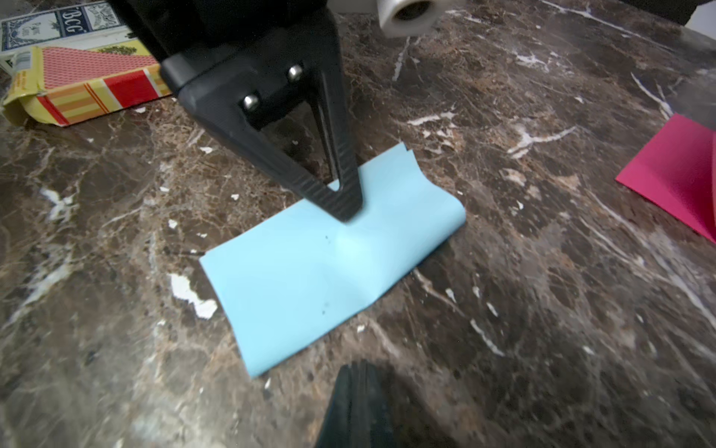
* **range to the spot at 616,289:** 127 millimetres.
* **range to the spot at 647,58:** 256 millimetres.
* **range to the spot at 402,77:** 220 millimetres.
* **range to the spot at 396,284:** 123 millimetres.
